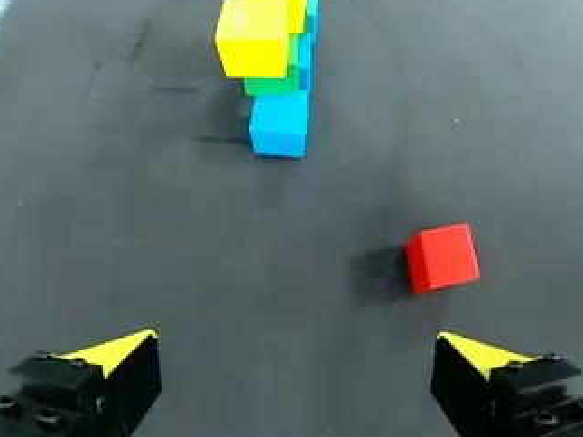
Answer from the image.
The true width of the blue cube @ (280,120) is 3.2 cm.
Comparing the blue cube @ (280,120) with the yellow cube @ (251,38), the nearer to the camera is the yellow cube.
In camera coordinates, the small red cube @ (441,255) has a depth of 18.6 cm.
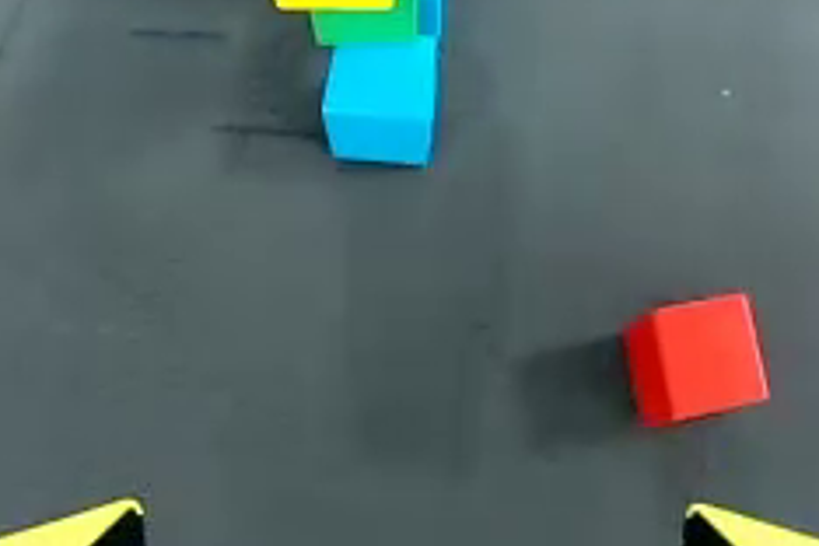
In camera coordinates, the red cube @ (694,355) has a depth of 18.6 cm.
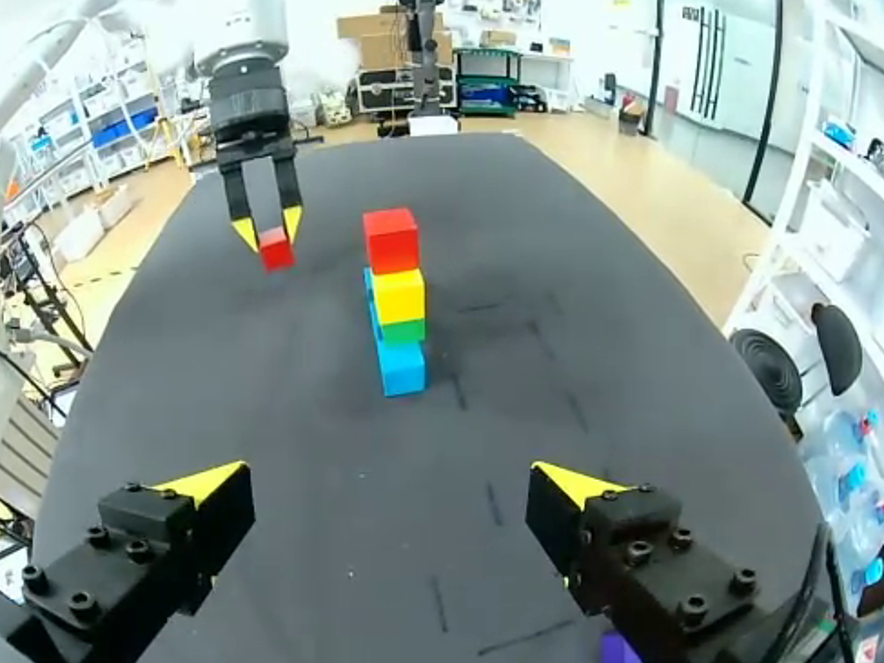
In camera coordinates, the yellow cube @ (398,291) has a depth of 23.4 cm.
